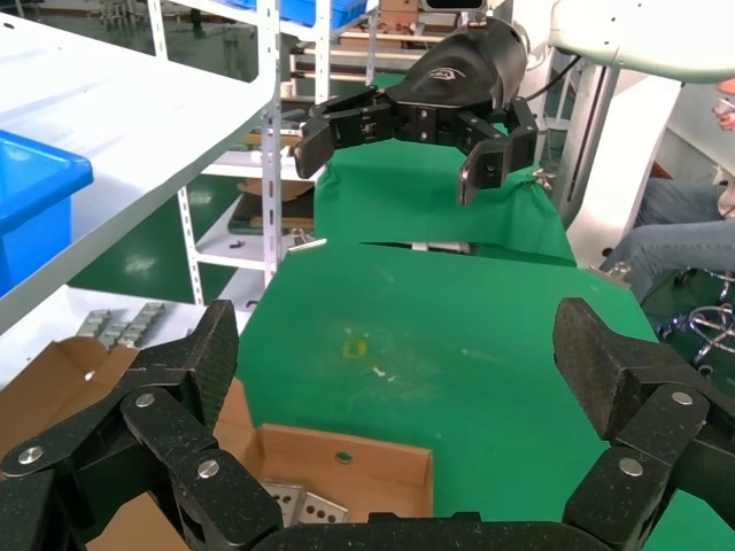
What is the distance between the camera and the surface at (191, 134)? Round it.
22in
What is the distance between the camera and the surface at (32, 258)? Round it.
12in
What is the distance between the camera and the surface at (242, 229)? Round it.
73in
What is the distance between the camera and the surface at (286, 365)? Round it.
26in
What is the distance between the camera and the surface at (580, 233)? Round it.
76in
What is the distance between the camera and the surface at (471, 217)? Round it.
58in
